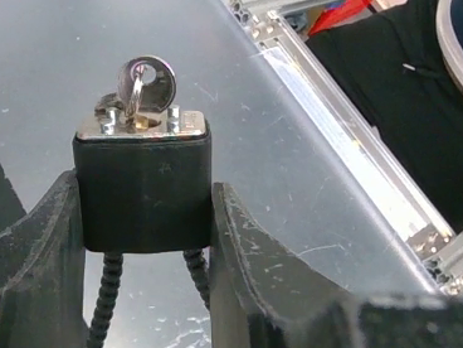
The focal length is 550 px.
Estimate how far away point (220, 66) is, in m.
0.700
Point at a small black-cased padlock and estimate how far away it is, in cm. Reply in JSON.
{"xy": [145, 173], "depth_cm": 12.6}
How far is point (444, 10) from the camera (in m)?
0.907
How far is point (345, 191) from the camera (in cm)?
66.0
